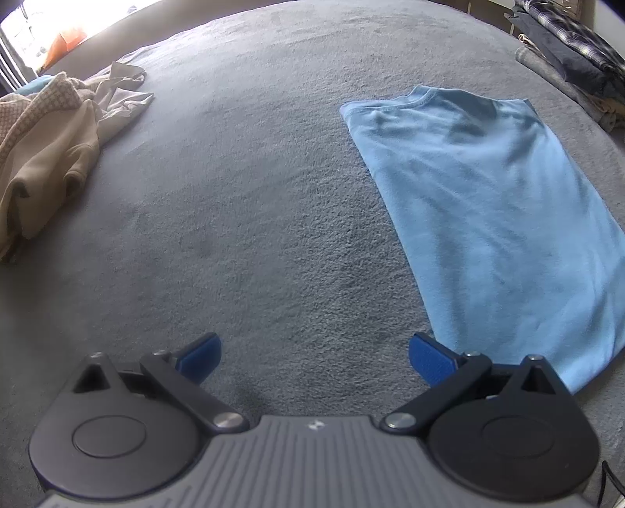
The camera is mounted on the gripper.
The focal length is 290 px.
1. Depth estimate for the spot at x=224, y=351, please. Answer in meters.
roughly 0.165 m
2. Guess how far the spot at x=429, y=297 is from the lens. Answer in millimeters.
roughly 170 mm
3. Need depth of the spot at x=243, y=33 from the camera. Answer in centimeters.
roughly 47.1 cm
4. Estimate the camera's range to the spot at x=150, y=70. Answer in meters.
roughly 0.444 m
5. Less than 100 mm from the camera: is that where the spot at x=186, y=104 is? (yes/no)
no
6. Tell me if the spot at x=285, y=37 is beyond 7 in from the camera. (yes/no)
yes
